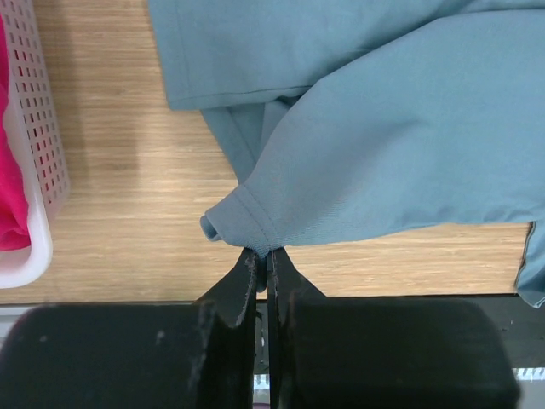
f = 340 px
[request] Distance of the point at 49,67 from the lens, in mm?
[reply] Maybe 286 mm.
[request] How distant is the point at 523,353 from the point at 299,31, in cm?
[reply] They're about 45.2 cm apart.
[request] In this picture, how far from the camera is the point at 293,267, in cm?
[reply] The point at 293,267 sits about 11.1 cm away.
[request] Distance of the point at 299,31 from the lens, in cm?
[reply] Roughly 26.7 cm from the viewpoint.
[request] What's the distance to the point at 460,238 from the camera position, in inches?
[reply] Maybe 14.1 in.
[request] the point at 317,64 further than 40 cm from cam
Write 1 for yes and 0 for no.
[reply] 0
